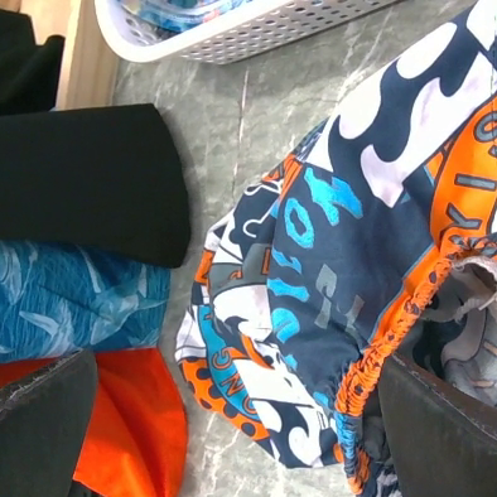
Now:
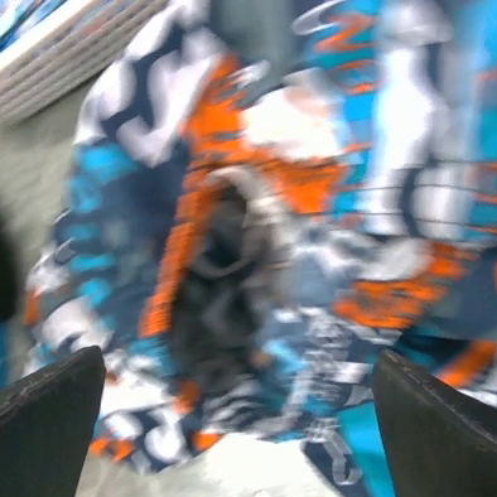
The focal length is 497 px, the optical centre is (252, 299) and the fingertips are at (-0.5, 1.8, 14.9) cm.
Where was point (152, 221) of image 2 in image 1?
[367, 279]
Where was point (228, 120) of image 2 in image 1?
[493, 165]
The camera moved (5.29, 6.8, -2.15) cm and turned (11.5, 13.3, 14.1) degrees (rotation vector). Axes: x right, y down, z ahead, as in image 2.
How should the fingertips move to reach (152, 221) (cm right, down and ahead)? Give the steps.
Match in image 1: (367, 279)
Lens distortion: small
Without the rotation = (367, 279) rotated by (-11.5, -13.3, -14.1) degrees = (255, 365)
Shift in y = 365 - 221 = 144 px
Pixels from centre = 365 - 299 = 66 px
Depth = (focal length × move down - pixels from centre × move ahead) / shift = (497 × 6.8 - 66 × (-2.15)) / 144 = (3379.6 - (-141.9)) / 144 = 3521.5 / 144 = 24.5 cm
Right of the camera = (x - centre x) × depth / focal length = (152 - 252) × 24.5 / 497 = -4.9 cm
Down from the camera = (y - centre y) × depth / focal length = (221 - 299) × 24.5 / 497 = -3.8 cm
Offset = (right, down, depth) - fingertips = (-4.9, -3.8, 24.5) - (-0.5, 1.8, 14.9) = (-4.4, -5.6, 9.6) cm
Would closing now pinch that exact spot? no
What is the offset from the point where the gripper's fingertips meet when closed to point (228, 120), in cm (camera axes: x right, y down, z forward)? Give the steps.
Match in image 1: (493, 165)
Lens distortion: small
Without the rotation = (493, 165) rotated by (-11.5, -13.3, -14.1) degrees = (334, 238)
Shift in y = 238 - 120 = 118 px
Pixels from centre = 238 - 299 = -61 px
Depth = (focal length × move down - pixels from centre × move ahead) / shift = (497 × 6.8 - (-61) × (-2.15)) / 118 = (3379.6 - 131.15) / 118 = 3248.45 / 118 = 27.5 cm
Right of the camera = (x - centre x) × depth / focal length = (228 - 252) × 27.5 / 497 = -1.3 cm
Down from the camera = (y - centre y) × depth / focal length = (120 - 299) × 27.5 / 497 = -9.9 cm
Offset = (right, down, depth) - fingertips = (-1.3, -9.9, 27.5) - (-0.5, 1.8, 14.9) = (-0.8, -11.7, 12.6) cm
Would closing now pinch that exact spot? no
